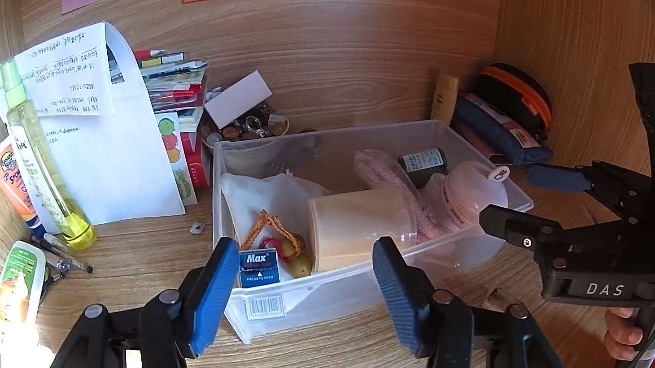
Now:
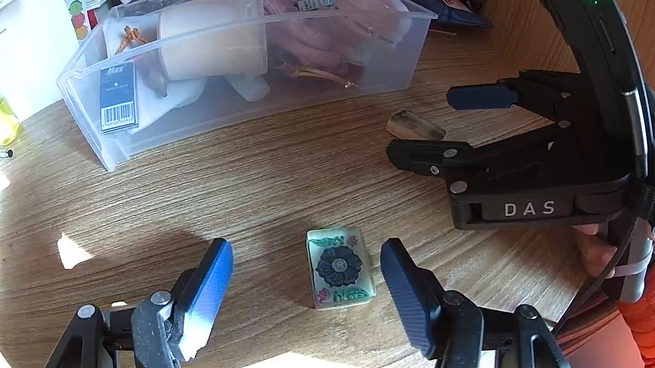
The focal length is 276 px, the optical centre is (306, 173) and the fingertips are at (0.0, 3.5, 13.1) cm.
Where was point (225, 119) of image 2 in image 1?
[356, 301]
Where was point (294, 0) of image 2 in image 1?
[399, 155]
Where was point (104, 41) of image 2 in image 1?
[229, 211]
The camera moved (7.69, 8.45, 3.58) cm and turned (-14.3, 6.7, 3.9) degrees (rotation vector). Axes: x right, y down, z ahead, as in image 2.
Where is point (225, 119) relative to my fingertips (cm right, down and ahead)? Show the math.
Same point in image 1: (356, 301)
Lens distortion: too large to triangulate
Depth: about 17.7 cm
Right of the camera: about -5.4 cm
Down from the camera: about -3.6 cm
From the fingertips = (right, down, depth) - fingertips = (-5.4, -3.6, 17.7) - (0.0, 3.5, 13.1) = (-5.4, -7.1, 4.6) cm
Between the fingers? no
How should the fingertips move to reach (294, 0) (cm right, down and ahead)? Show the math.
Same point in image 1: (399, 155)
Lens distortion: too large to triangulate
Depth: about 26.1 cm
Right of the camera: about -1.4 cm
Down from the camera: about -19.1 cm
From the fingertips = (right, down, depth) - fingertips = (-1.4, -19.1, 26.1) - (0.0, 3.5, 13.1) = (-1.4, -22.6, 13.0) cm
Between the fingers? no
